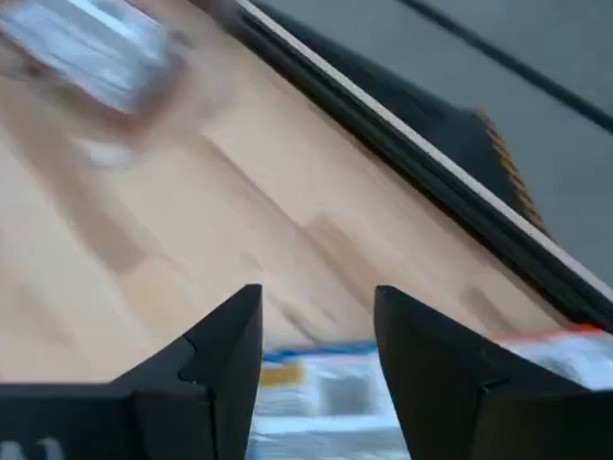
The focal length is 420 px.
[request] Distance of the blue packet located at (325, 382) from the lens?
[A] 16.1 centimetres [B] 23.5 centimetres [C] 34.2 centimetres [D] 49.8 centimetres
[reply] B
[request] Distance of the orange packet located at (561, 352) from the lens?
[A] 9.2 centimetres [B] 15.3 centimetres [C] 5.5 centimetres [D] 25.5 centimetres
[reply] D
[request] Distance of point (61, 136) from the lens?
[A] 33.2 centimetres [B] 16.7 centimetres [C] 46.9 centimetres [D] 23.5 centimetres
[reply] A
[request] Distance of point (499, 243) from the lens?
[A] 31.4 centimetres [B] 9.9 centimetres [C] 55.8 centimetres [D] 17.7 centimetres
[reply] A
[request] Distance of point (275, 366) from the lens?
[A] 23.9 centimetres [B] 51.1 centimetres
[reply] A
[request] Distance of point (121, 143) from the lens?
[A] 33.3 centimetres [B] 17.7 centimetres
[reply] A
